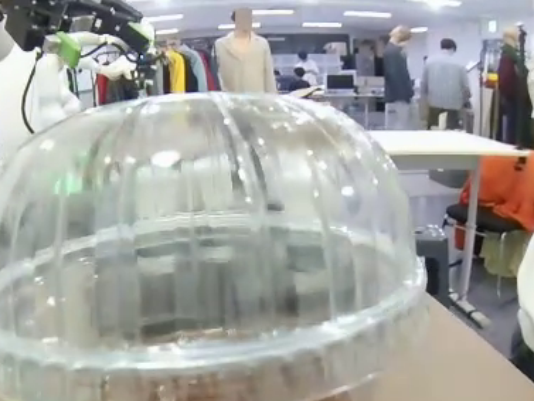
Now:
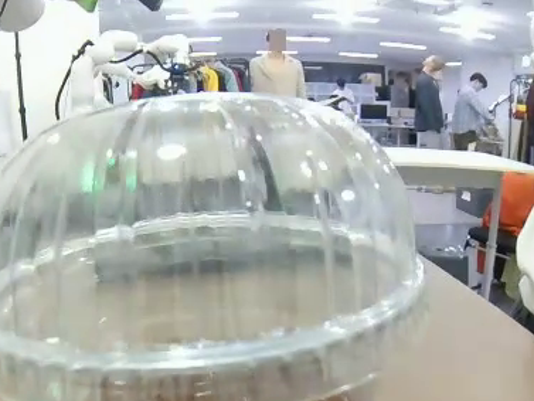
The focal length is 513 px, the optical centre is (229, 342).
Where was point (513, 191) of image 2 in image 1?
[491, 170]
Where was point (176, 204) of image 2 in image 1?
moved
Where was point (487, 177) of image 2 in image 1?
[466, 159]
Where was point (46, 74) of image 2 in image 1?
[9, 73]
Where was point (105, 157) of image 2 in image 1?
moved
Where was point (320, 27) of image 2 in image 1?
[283, 1]
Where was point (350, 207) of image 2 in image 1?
moved
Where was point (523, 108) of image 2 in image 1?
[494, 77]
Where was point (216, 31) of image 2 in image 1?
[177, 10]
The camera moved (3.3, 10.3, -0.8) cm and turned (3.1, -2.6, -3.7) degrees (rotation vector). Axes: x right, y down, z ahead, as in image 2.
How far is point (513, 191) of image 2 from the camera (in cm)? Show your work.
Match in image 1: (491, 170)
Lens distortion: too large to triangulate
Depth: about 241.6 cm
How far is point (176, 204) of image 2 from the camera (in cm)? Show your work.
Match in image 1: it moved, so can't triangulate
Depth: about 7.8 cm
